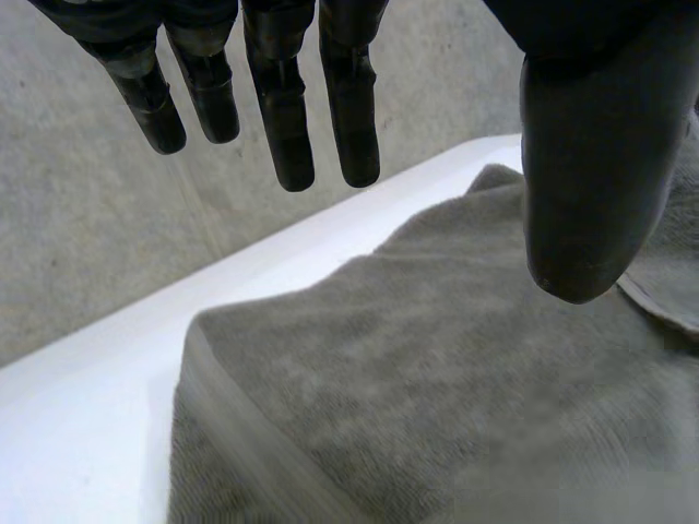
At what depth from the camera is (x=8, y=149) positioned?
535mm

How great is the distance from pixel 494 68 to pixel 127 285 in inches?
36.62

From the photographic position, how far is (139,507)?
258mm

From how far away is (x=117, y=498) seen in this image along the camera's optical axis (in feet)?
0.885

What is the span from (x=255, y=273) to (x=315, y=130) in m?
0.318

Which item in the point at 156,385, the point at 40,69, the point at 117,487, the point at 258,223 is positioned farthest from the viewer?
the point at 258,223

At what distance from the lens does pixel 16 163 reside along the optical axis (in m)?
0.542

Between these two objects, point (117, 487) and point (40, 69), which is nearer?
point (117, 487)

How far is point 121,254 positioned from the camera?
0.625 meters

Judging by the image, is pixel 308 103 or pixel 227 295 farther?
pixel 308 103

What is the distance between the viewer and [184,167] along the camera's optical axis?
0.658m

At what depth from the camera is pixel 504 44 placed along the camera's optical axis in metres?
1.031

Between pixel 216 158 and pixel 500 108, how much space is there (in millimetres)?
730

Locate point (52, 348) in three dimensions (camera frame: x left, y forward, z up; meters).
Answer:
(0.399, 0.569, -0.112)

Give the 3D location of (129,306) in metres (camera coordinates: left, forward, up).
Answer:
(0.330, 0.637, -0.061)

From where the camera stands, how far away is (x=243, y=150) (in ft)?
2.318

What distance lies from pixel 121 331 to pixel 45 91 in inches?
12.80

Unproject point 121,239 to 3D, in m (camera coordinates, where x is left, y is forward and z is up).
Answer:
(0.334, 0.623, 0.038)

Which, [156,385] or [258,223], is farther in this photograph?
[258,223]

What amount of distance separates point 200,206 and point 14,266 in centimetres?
25.5

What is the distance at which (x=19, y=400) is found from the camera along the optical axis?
446mm

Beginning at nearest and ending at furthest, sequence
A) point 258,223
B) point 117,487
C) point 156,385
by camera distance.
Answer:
point 117,487 → point 156,385 → point 258,223

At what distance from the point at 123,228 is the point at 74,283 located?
0.100 metres
